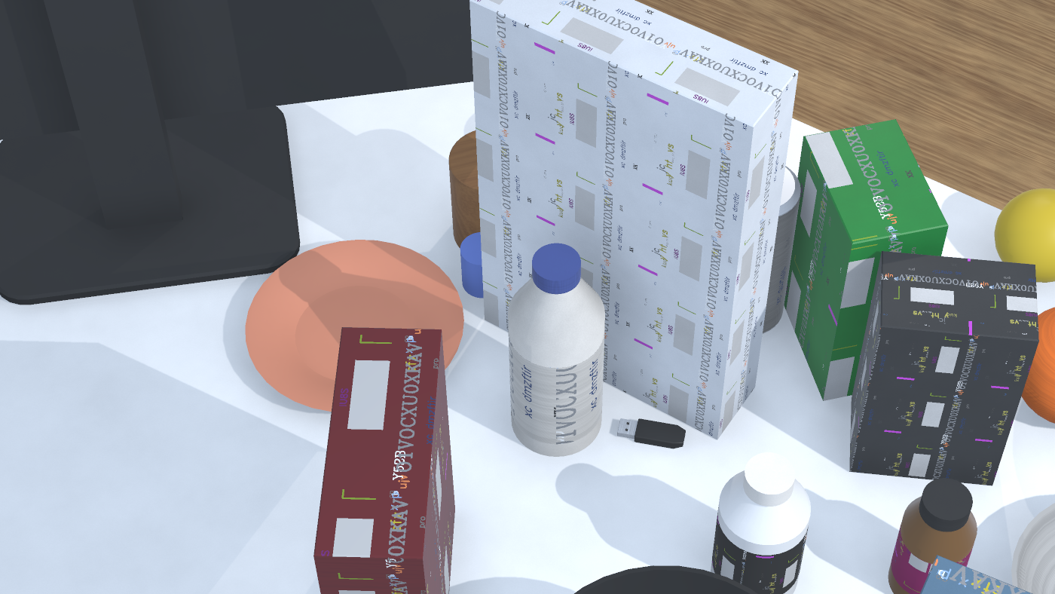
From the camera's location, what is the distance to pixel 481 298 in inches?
54.29

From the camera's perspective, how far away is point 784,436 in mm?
1302

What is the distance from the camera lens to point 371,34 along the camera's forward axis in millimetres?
1339

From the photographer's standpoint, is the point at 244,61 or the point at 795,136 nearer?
the point at 244,61

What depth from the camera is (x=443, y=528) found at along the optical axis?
3.828 ft

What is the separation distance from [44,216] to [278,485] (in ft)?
0.977

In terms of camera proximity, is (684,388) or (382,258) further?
(382,258)

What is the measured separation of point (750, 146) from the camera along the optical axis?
107.5 centimetres

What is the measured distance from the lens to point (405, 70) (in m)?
1.371

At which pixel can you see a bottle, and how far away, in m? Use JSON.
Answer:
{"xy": [762, 526], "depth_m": 1.152}

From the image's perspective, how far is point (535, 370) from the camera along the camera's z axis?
1223 millimetres

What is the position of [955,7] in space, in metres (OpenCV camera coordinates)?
(0.568, -0.383, 2.563)

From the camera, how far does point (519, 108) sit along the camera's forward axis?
3.846 feet

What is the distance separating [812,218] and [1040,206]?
0.187m

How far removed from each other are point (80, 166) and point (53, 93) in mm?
124

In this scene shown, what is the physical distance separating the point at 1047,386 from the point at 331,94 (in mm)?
533

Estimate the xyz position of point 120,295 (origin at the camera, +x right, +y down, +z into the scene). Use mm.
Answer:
(-291, -1, 1385)

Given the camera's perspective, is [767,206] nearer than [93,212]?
Yes
